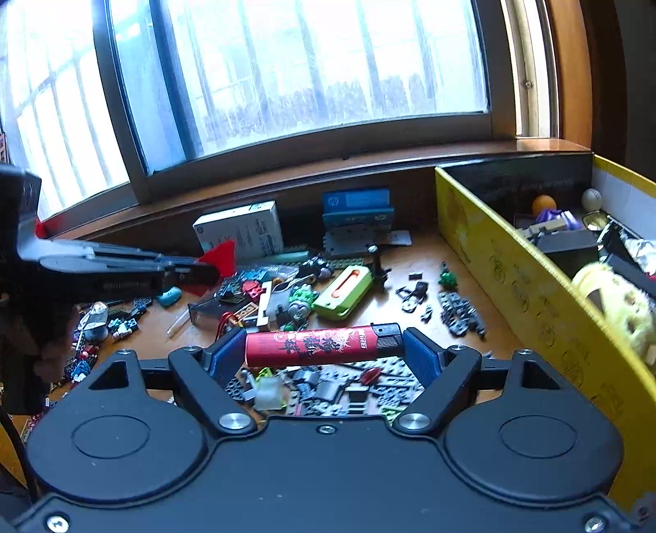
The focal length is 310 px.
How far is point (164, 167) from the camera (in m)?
0.522
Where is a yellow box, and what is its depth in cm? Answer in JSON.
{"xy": [513, 262], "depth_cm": 21.2}
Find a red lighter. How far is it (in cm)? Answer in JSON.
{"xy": [312, 348], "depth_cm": 13.0}
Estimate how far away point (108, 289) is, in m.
0.138
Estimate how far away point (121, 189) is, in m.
0.557
